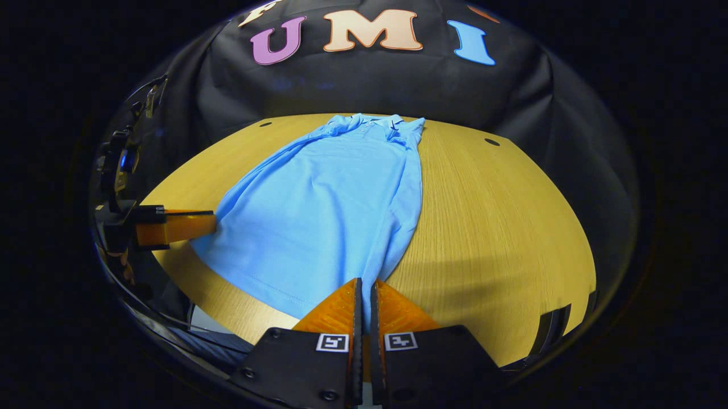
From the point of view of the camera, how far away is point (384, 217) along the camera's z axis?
199 millimetres

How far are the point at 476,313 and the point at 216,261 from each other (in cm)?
27.1

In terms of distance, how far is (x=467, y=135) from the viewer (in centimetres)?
45.8

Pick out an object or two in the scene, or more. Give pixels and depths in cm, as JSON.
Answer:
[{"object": "light blue polo shirt", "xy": [324, 216], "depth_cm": 20.3}, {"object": "wooden table", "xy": [500, 227], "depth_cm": 18.5}]

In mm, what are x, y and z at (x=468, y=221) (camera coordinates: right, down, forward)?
(127, 18, 195)

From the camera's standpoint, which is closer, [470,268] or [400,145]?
[470,268]

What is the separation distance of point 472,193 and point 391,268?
0.18 meters

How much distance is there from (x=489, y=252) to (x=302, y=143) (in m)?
0.40

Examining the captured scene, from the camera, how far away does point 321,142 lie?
370 millimetres

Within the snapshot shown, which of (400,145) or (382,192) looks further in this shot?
(400,145)

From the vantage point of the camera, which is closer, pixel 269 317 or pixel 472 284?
pixel 269 317

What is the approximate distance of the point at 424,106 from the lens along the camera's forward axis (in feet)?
1.82

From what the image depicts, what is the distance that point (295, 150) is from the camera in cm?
33.4

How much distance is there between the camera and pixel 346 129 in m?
0.42

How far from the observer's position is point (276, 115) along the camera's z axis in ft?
2.14

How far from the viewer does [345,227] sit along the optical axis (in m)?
0.19

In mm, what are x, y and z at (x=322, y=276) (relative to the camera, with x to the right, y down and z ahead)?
(-37, 67, 146)

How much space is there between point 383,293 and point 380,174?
20.5 cm
